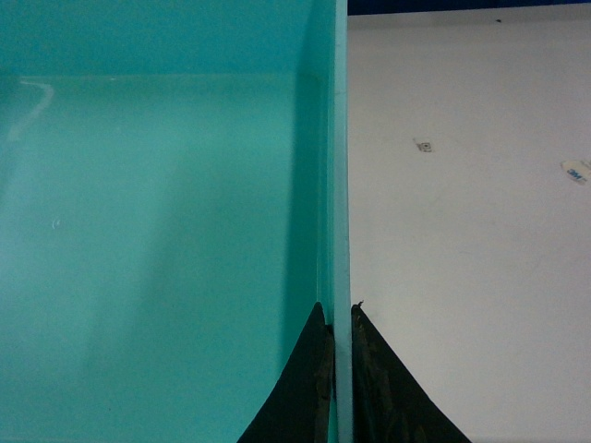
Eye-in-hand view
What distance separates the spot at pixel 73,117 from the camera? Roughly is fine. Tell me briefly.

In camera coordinates, the spot at pixel 73,117 has a depth of 0.23 m.

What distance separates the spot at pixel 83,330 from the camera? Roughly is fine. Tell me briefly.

In camera coordinates, the spot at pixel 83,330 has a depth of 0.19 m.

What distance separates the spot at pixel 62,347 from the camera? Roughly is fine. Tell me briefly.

In camera coordinates, the spot at pixel 62,347 has a depth of 0.18 m.

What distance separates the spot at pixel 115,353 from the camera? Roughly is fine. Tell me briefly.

In camera coordinates, the spot at pixel 115,353 has a depth of 0.18 m.

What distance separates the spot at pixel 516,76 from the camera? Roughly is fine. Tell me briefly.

In camera coordinates, the spot at pixel 516,76 has a depth of 0.40 m.

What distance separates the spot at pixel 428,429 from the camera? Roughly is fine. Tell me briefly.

In camera coordinates, the spot at pixel 428,429 has a depth of 0.06 m.

